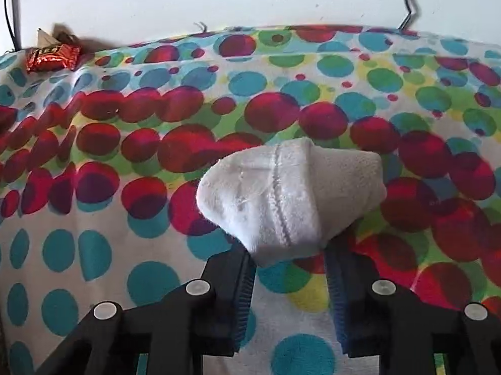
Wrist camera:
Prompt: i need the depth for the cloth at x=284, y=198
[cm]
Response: 9.9cm

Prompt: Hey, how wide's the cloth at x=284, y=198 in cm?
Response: 4.2cm

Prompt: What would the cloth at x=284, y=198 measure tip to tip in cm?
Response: 6.6cm

